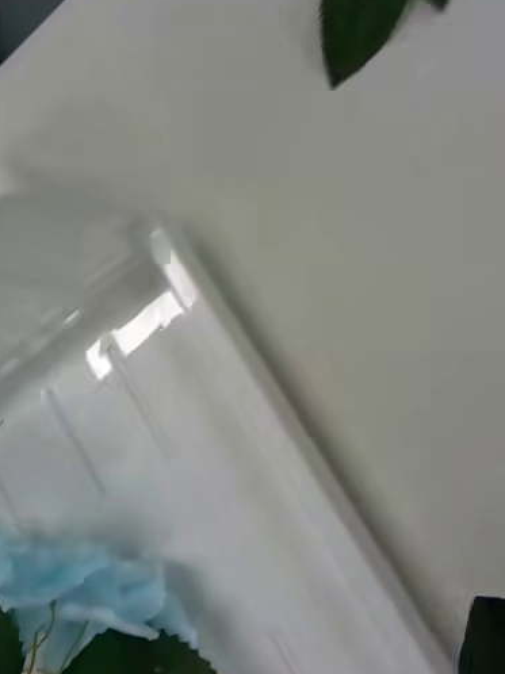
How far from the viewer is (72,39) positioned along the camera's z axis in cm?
33.4

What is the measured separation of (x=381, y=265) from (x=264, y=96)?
0.385 feet

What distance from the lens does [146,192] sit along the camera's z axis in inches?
12.50

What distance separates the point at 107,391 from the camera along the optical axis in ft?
1.020

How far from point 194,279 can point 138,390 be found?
81 millimetres

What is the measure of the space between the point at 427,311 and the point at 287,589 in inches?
6.52

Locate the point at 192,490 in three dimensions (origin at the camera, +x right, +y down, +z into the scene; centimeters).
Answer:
(-3.4, 8.7, 29.7)

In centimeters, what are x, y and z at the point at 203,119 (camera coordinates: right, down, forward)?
(-2.9, -12.7, 31.1)

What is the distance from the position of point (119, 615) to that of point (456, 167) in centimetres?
29.3

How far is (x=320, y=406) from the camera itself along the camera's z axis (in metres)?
0.289

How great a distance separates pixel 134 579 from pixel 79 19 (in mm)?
341

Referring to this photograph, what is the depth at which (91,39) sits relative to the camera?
1.083 ft

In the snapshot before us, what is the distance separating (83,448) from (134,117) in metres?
0.203

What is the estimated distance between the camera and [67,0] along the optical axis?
33.6cm

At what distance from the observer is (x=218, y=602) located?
0.291 m

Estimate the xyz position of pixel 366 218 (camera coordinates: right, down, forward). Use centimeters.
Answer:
(6.0, -6.3, 28.7)

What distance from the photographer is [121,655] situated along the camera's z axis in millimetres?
245

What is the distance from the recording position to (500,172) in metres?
0.273
